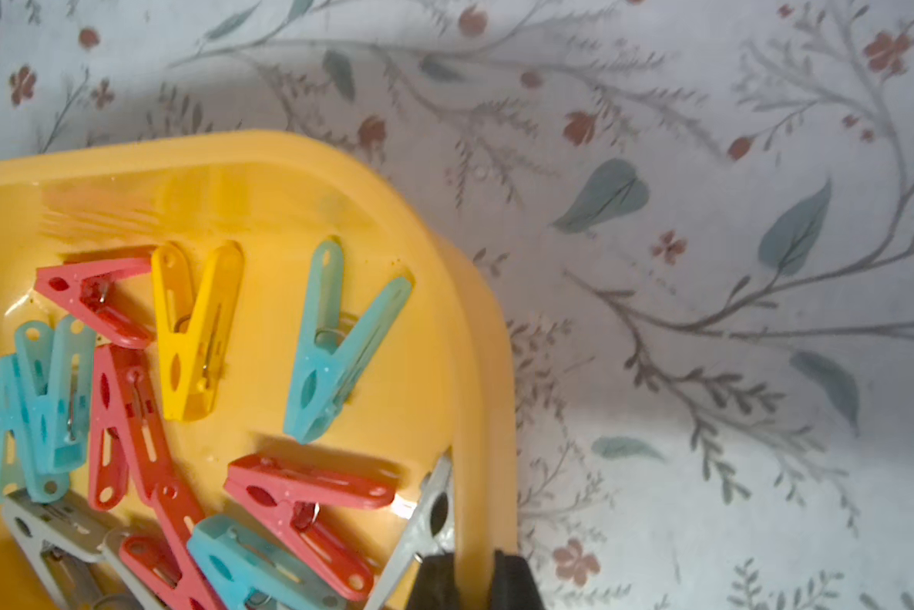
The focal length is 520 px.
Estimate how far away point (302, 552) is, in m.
0.164
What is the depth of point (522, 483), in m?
0.179
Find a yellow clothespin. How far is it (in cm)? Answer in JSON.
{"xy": [194, 327], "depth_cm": 17.4}
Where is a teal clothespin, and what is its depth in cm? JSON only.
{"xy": [256, 574], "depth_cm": 16.4}
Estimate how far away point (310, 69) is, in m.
0.208
